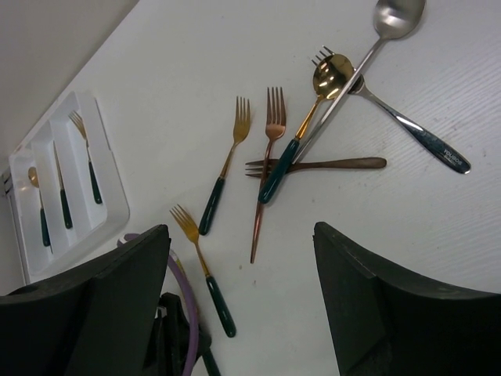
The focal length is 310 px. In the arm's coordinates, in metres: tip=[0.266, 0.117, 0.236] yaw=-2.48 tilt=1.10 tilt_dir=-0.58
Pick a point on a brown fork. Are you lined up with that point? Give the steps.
Brown fork: at (329, 164)
Going straight down, the gripper lands at: (354, 229)
Gap right in the image ≈ -0.022 m
Gap up in the image ≈ 0.071 m
Image right, in the arm's axes = (cos(yaw), sin(yaw)) = (cos(-2.48), sin(-2.48)) = (-0.789, -0.614)
Image up, in the arm's axes = (-sin(yaw), cos(yaw)) = (0.614, -0.789)
Move = gap right · image right + gap up · image up = -0.022 · (-0.789, -0.614) + 0.071 · (0.614, -0.789) = (0.061, -0.043) m
Goal = tip + move = (0.266, 0.117) + (0.061, -0.043) = (0.327, 0.074) m
Length of the move = √(0.061² + (-0.043)²) = 0.075 m
Lined up (within 0.02 m)? 0.075 ≥ 0.02, so no
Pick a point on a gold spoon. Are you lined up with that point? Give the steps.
Gold spoon: at (332, 74)
Going straight down, the gripper lands at: (354, 229)
Gap right in the image ≈ -0.006 m
Gap up in the image ≈ 0.161 m
Image right, in the arm's axes = (cos(yaw), sin(yaw)) = (cos(-2.48), sin(-2.48)) = (-0.789, -0.614)
Image up, in the arm's axes = (-sin(yaw), cos(yaw)) = (0.614, -0.789)
Move = gap right · image right + gap up · image up = -0.006 · (-0.789, -0.614) + 0.161 · (0.614, -0.789) = (0.104, -0.123) m
Goal = tip + move = (0.266, 0.117) + (0.104, -0.123) = (0.370, -0.006) m
Length of the move = √(0.104² + (-0.123)²) = 0.161 m
Lined up (within 0.02 m)? 0.161 ≥ 0.02, so no
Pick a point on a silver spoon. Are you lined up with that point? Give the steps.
Silver spoon: at (397, 17)
Going straight down, the gripper lands at: (354, 229)
Gap right in the image ≈ 0.059 m
Gap up in the image ≈ 0.206 m
Image right, in the arm's axes = (cos(yaw), sin(yaw)) = (cos(-2.48), sin(-2.48)) = (-0.789, -0.614)
Image up, in the arm's axes = (-sin(yaw), cos(yaw)) = (0.614, -0.789)
Move = gap right · image right + gap up · image up = 0.059 · (-0.789, -0.614) + 0.206 · (0.614, -0.789) = (0.080, -0.199) m
Goal = tip + move = (0.266, 0.117) + (0.080, -0.199) = (0.346, -0.082) m
Length of the move = √(0.080² + (-0.199)²) = 0.214 m
Lined up (within 0.02 m)? 0.214 ≥ 0.02, so no
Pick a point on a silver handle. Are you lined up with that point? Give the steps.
Silver handle: at (423, 139)
Going straight down, the gripper lands at: (354, 229)
Gap right in the image ≈ 0.071 m
Gap up in the image ≈ 0.085 m
Image right, in the arm's axes = (cos(yaw), sin(yaw)) = (cos(-2.48), sin(-2.48)) = (-0.789, -0.614)
Image up, in the arm's axes = (-sin(yaw), cos(yaw)) = (0.614, -0.789)
Move = gap right · image right + gap up · image up = 0.071 · (-0.789, -0.614) + 0.085 · (0.614, -0.789) = (-0.004, -0.111) m
Goal = tip + move = (0.266, 0.117) + (-0.004, -0.111) = (0.262, 0.006) m
Length of the move = √((-0.004)² + (-0.111)²) = 0.111 m
Lined up (within 0.02 m)? 0.111 ≥ 0.02, so no
